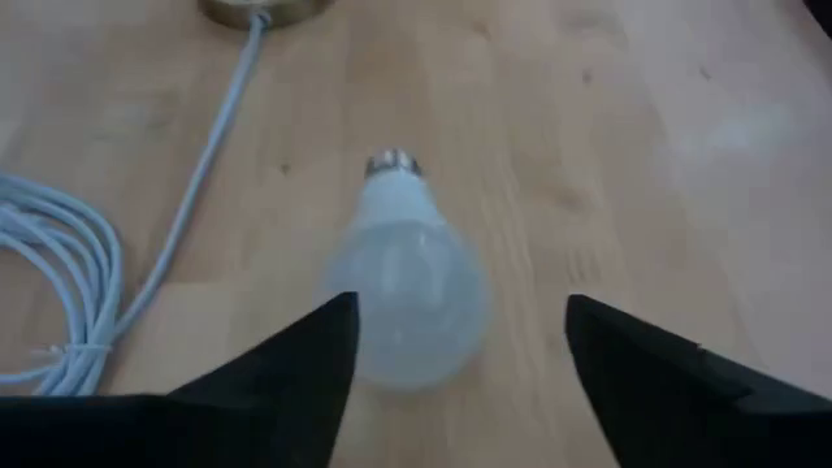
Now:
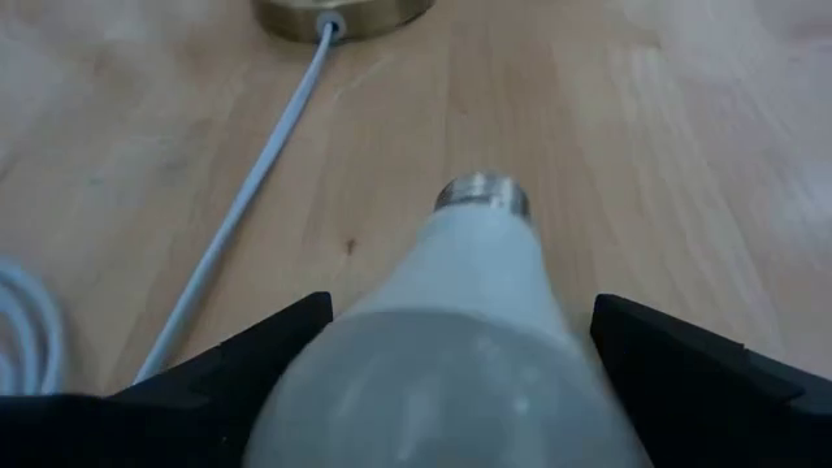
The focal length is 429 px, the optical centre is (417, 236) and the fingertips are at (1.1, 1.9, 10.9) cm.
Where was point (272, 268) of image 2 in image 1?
[239, 185]
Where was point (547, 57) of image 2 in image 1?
[414, 42]
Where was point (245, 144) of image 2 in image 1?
[205, 108]
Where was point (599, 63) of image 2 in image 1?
[447, 46]
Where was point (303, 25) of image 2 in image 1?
[238, 18]
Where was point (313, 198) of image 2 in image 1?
[259, 141]
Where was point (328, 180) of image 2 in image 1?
[268, 129]
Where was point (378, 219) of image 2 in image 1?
[302, 152]
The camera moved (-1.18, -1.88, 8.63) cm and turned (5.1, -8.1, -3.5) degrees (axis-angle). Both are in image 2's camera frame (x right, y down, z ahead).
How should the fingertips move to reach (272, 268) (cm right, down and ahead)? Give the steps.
In image 1: (239, 185)
Lens distortion: small
Without the rotation = (239, 185) rotated by (-5.1, 8.1, 3.5) degrees = (310, 217)
Shift in y = 217 - 268 = -51 px
Pixels from centre = 217 - 236 = -19 px
Depth = (focal length * move down - pixels from centre * move ahead) / shift = (429 * (-1.88) - (-19) * 8.63) / (-51) = (-806.52 - (-163.97)) / (-51) = -642.55 / (-51) = 12.6 cm
Right of the camera = (x - centre x) * depth / focal length = (272 - 417) * 12.6 / 429 = -4.3 cm
Down from the camera = (y - centre y) * depth / focal length = (268 - 236) * 12.6 / 429 = 0.9 cm
Offset = (right, down, depth) - fingertips = (-4.3, 0.9, 12.6) - (1.1, 1.9, 10.9) = (-5.4, -1.0, 1.7) cm
Between the fingers? no
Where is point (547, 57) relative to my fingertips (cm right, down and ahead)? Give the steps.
In image 1: (414, 42)
Lens distortion: small
Without the rotation = (414, 42) rotated by (-5.1, 8.1, 3.5) degrees = (485, 87)
Shift in x = 485 - 547 = -62 px
Pixels from centre = 485 - 417 = 68 px
Depth = (focal length * move right - pixels from centre * move ahead) / shift = (429 * (-1.18) - 68 * 8.63) / (-62) = (-506.22 - 586.84) / (-62) = -1093.06 / (-62) = 17.6 cm
Right of the camera = (x - centre x) * depth / focal length = (547 - 417) * 17.6 / 429 = 5.3 cm
Down from the camera = (y - centre y) * depth / focal length = (57 - 236) * 17.6 / 429 = -7.3 cm
Offset = (right, down, depth) - fingertips = (5.3, -7.3, 17.6) - (1.1, 1.9, 10.9) = (4.2, -9.2, 6.7) cm
Between the fingers? no
